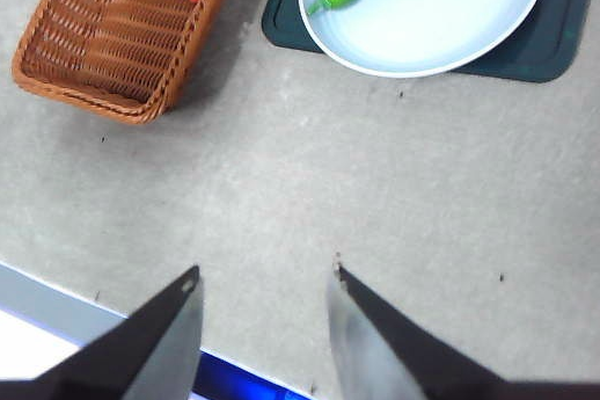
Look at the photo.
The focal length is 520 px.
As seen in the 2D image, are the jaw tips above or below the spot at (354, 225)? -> below
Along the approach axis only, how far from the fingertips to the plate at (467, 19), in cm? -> 35 cm
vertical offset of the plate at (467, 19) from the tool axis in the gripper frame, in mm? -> 38 mm up
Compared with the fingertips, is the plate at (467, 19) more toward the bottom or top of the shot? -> top
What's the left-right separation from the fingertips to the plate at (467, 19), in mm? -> 165 mm right
